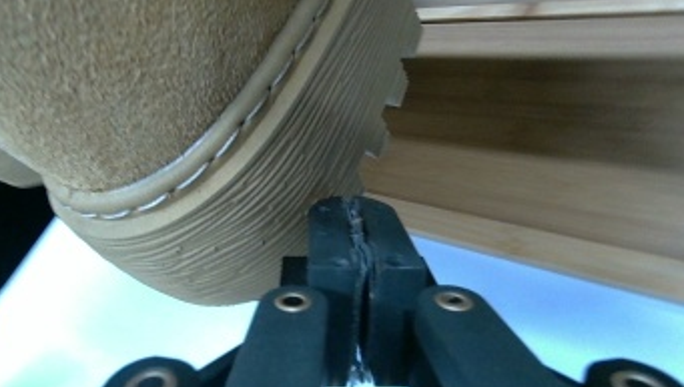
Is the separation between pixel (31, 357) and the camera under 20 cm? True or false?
false
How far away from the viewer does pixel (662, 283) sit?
~23.0 cm
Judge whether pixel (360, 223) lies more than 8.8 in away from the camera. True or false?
false
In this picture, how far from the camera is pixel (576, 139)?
~28.6 cm
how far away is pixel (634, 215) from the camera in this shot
~24.8 cm
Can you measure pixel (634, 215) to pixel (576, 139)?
~6.1 cm
